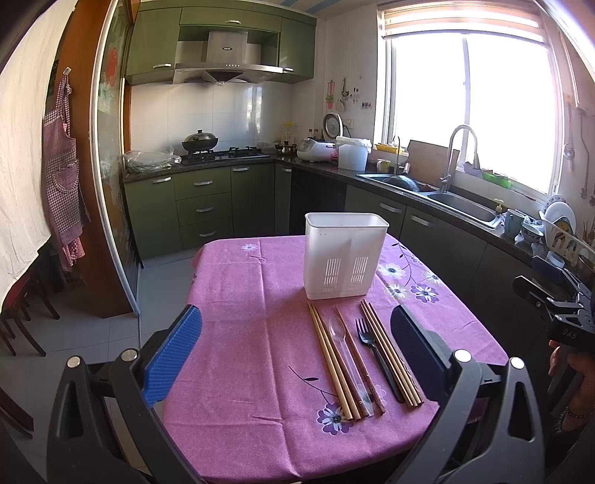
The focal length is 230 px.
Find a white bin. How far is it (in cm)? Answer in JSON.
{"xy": [344, 244], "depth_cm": 37.9}
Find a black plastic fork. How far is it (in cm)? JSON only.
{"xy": [366, 337], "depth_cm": 34.7}
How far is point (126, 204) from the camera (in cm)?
144.4
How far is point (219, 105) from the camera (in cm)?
187.6
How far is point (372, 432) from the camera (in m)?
0.20
